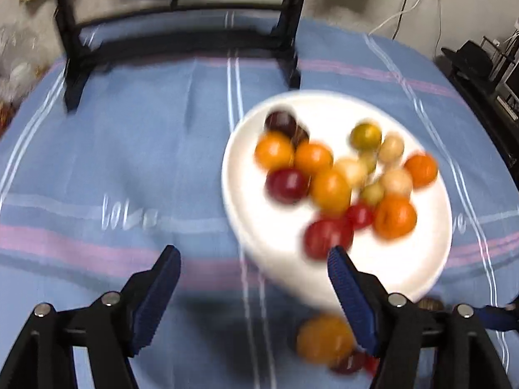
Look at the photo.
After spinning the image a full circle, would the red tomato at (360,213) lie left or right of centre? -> right
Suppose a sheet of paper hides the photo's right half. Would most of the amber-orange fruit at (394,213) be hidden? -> yes
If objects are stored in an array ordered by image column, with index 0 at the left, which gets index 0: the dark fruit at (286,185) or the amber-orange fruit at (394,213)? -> the dark fruit
